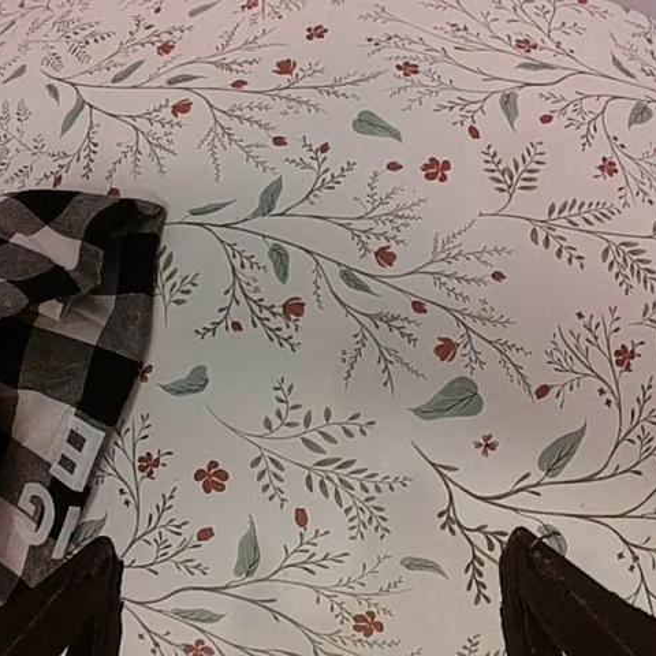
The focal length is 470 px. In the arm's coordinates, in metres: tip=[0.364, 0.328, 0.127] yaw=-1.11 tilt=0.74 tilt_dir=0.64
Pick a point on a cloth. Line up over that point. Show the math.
Cloth: pixel (3, 397)
Going straight down, the gripper lands at: (351, 507)
Offset right in the picture ≈ -0.184 m
Offset up in the picture ≈ 0.052 m
Picture right, in the arm's axes = (cos(yaw), sin(yaw)) = (cos(-1.11), sin(-1.11)) = (0.445, -0.896)
Picture up, in the arm's axes = (-sin(yaw), cos(yaw)) = (0.896, 0.445)
Move = offset right * picture right + offset up * picture up = -0.184 * (0.445, -0.896) + 0.052 * (0.896, 0.445) = (-0.035, 0.188) m
Goal = tip + move = (0.364, 0.328) + (-0.035, 0.188) = (0.329, 0.516) m
Distance to move = sqrt((-0.035)^2 + 0.188^2) = 0.191 m
Lined up before the move (within 0.02 m)? 0.191 >= 0.02, so no
